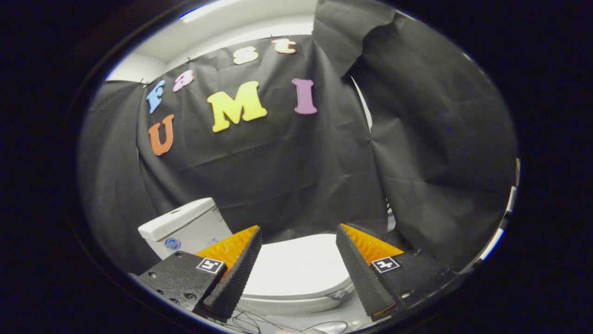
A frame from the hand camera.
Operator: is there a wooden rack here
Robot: No
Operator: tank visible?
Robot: Yes
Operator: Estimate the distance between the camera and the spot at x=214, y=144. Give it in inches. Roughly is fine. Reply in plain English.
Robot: The depth of the spot at x=214, y=144 is 35 in.
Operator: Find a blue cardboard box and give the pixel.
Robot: I'd need a view that shows the blue cardboard box, and this one doesn't.
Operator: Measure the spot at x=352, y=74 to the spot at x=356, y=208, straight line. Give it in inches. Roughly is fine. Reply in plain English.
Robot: The direct distance between the spot at x=352, y=74 and the spot at x=356, y=208 works out to 42 in.
